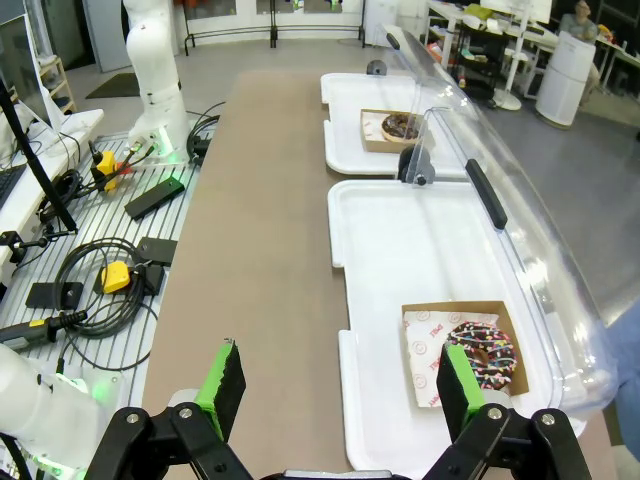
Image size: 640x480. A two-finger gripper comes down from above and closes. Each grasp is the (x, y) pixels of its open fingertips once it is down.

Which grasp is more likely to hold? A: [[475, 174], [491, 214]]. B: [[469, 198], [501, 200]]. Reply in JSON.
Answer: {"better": "B", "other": "too_narrow"}

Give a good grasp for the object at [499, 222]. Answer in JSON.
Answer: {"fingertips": [[459, 179], [506, 207]]}

